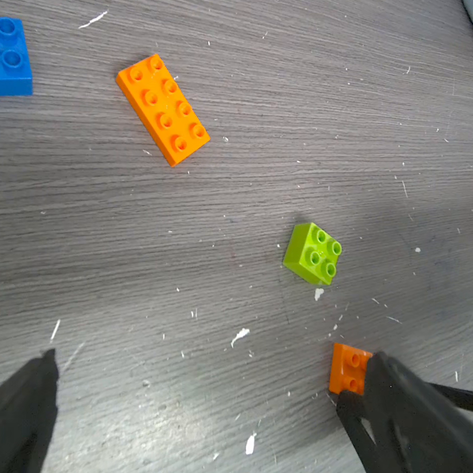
1. What's the depth of the orange brick at (x=149, y=86) in this frame? (in centimeters)
21.3 centimetres
2. How wide do my fingers need to spread to hold the orange brick at (x=149, y=86)? (in centimeters)
3.3 centimetres
